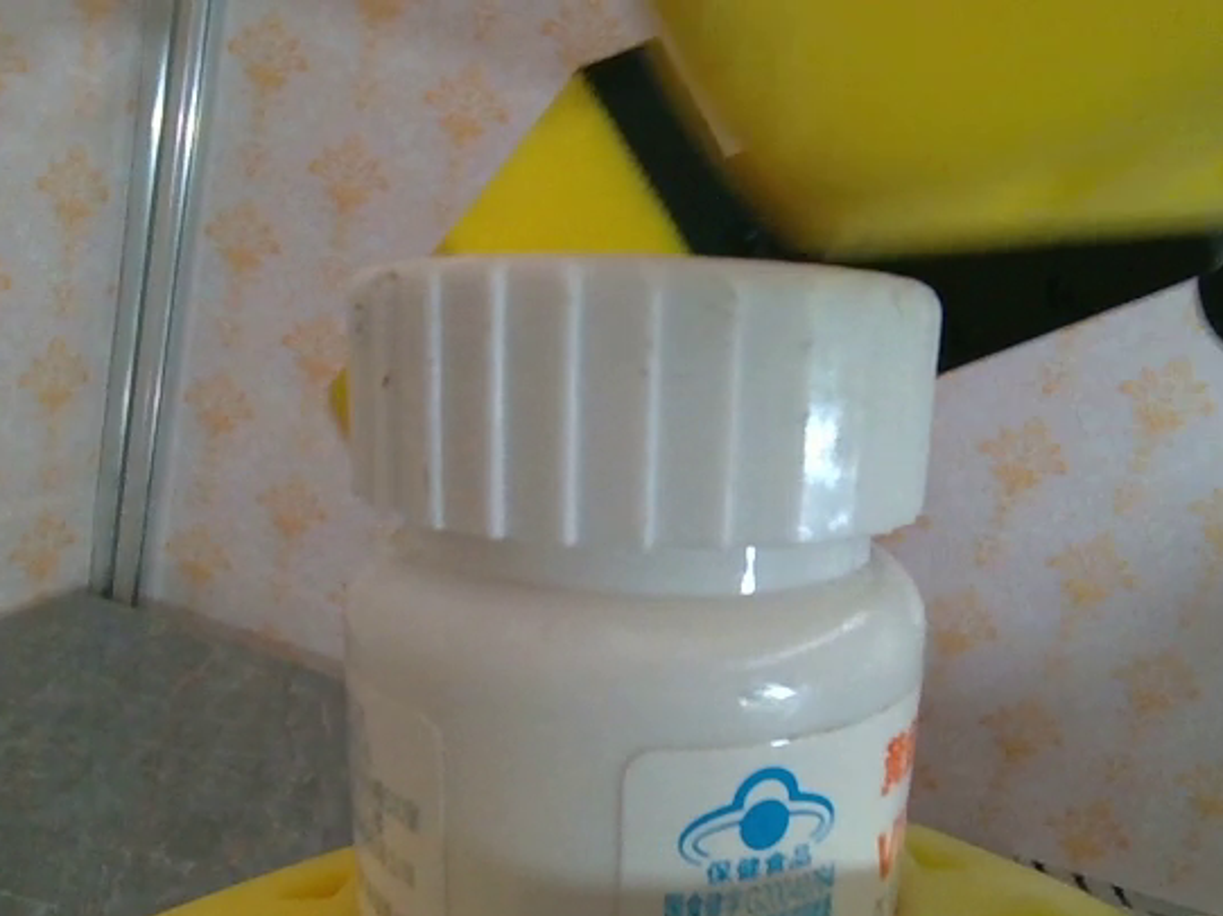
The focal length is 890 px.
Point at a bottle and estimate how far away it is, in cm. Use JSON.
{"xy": [627, 747], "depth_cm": 5.0}
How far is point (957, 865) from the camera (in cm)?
7.6
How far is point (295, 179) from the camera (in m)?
0.624
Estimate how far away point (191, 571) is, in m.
0.713
